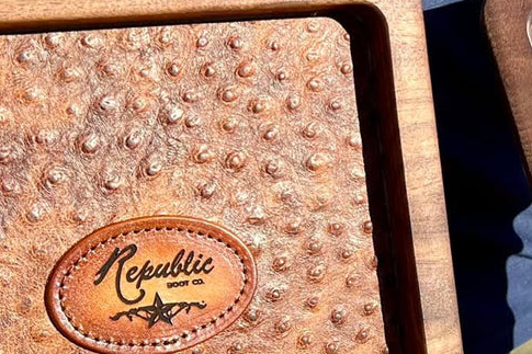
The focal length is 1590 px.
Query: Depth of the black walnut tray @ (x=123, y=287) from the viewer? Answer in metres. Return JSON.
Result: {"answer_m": 0.635}
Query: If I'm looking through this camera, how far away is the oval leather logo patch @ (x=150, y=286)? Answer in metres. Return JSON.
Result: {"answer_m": 0.637}
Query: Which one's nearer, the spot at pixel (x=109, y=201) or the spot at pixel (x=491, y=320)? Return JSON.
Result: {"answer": "spot at pixel (x=109, y=201)"}
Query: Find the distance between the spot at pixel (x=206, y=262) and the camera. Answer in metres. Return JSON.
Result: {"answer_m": 0.644}
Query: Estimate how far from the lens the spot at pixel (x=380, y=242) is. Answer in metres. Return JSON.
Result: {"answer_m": 0.673}
